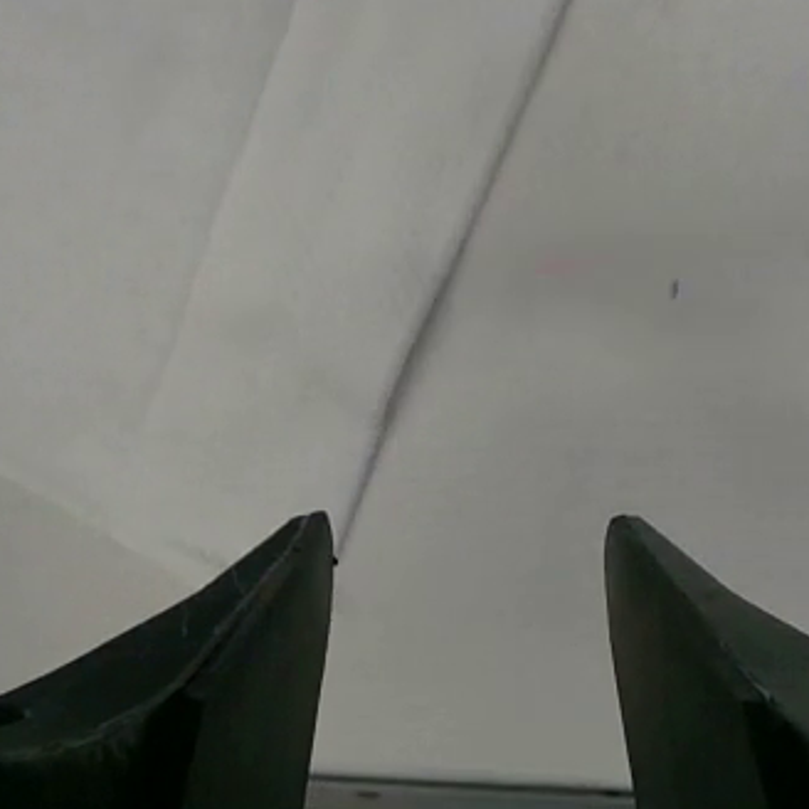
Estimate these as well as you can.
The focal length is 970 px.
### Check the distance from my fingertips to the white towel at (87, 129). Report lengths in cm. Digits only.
21.3

